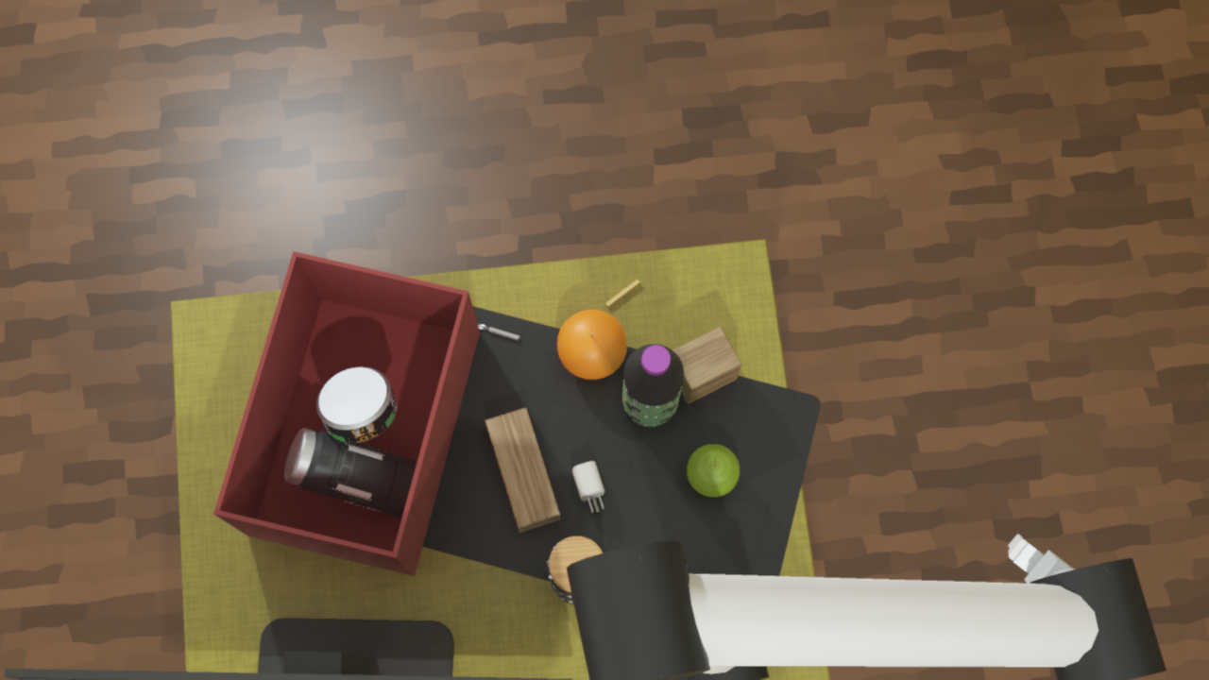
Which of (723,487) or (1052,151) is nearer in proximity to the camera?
(723,487)

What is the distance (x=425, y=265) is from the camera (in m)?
2.682

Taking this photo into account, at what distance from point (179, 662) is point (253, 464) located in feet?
2.935

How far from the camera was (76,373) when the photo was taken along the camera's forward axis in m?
2.631

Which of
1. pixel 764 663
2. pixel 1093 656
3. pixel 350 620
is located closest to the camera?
pixel 764 663

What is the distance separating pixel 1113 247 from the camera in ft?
8.842

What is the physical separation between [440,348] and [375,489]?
8.24 inches

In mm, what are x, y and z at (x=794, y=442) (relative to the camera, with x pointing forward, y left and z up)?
(1849, -225, -121)

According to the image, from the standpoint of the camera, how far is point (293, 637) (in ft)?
5.836

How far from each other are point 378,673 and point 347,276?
448 millimetres

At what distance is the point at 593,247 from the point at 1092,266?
85.5cm

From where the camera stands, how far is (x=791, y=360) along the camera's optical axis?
264.1 cm

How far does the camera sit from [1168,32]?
280.1 cm

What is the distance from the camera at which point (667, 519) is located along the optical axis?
182.5 centimetres

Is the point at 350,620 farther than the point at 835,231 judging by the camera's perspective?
No

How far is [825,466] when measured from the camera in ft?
8.512

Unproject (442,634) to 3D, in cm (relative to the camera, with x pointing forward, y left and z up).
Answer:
(178.1, 18.4, -33.4)
